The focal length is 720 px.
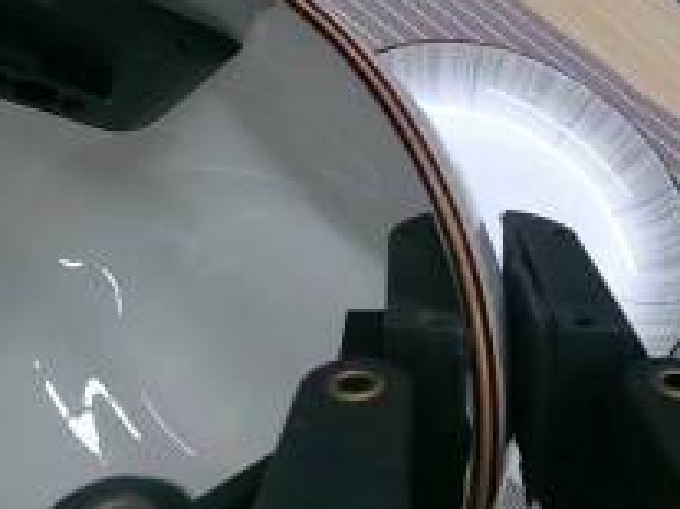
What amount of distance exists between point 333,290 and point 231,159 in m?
0.030

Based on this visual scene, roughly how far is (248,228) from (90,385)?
4.4cm

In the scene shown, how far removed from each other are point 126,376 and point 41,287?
25mm

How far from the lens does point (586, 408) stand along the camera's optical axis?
7.1 cm

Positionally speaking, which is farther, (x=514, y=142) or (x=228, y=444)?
(x=514, y=142)

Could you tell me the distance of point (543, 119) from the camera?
0.344 meters

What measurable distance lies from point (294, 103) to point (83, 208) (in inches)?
2.32

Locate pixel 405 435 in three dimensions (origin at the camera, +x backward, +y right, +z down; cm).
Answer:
(-6.1, 0.6, 1.5)

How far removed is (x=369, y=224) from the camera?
0.396 ft

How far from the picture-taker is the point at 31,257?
5.86 inches

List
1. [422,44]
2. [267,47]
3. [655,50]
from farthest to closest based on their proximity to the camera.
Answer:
[655,50] → [422,44] → [267,47]

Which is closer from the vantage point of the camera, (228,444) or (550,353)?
(550,353)

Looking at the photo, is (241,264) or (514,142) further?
(514,142)

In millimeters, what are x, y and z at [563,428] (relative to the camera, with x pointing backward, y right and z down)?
(-72, 23, 18)

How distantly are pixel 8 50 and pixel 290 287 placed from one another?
2.53 inches

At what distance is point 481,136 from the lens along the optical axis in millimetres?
339

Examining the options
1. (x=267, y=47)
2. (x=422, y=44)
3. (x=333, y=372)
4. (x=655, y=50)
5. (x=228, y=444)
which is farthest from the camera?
(x=655, y=50)

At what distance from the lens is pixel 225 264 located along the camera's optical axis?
0.455 ft

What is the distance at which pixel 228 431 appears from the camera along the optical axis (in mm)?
134

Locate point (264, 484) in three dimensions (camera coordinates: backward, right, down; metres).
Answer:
(-0.057, -0.006, 0.018)

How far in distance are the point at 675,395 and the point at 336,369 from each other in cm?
3.2

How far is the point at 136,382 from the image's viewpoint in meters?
0.143

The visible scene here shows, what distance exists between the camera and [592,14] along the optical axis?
421 mm
